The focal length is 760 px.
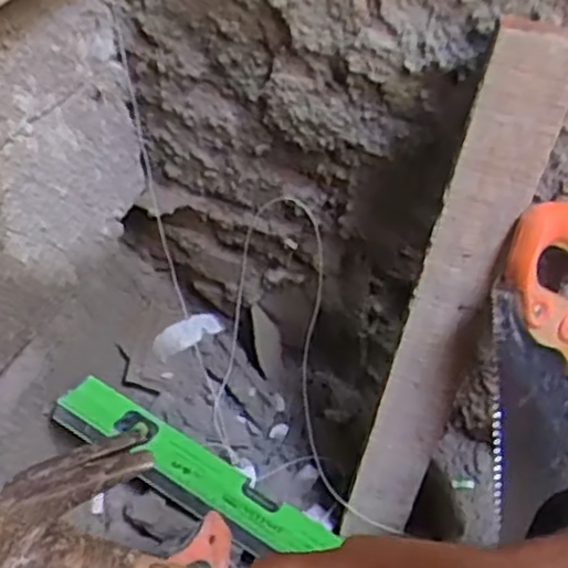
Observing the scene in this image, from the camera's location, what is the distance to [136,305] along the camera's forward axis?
887 millimetres

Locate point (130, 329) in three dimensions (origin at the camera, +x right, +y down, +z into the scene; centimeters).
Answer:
(-17.8, 5.3, 88.1)

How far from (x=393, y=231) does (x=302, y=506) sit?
0.312 m

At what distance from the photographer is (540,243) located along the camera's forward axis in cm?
54.0

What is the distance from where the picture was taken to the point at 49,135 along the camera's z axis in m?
0.665

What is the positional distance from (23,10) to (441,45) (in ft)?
1.046

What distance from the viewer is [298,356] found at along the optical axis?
2.976ft

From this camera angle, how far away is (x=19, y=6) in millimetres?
572

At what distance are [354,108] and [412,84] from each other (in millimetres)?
61

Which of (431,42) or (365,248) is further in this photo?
(365,248)

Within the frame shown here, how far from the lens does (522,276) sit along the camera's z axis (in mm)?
547

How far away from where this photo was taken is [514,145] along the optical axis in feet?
1.729

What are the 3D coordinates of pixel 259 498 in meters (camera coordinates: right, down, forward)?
(-0.025, 0.215, 0.762)

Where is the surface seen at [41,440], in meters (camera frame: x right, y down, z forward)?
(-0.252, 0.162, 0.784)

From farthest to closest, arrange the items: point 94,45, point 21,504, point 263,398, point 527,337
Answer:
point 263,398 > point 94,45 > point 527,337 > point 21,504

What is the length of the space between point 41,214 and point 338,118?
0.280 meters

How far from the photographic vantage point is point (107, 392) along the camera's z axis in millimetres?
781

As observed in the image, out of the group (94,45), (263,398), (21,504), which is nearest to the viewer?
(21,504)

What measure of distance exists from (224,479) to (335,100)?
38.3 cm

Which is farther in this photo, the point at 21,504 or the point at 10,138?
the point at 10,138

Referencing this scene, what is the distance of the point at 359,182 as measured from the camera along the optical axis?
0.684 meters

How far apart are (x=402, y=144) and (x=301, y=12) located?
0.441 feet

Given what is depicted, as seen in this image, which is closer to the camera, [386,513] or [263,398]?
[386,513]
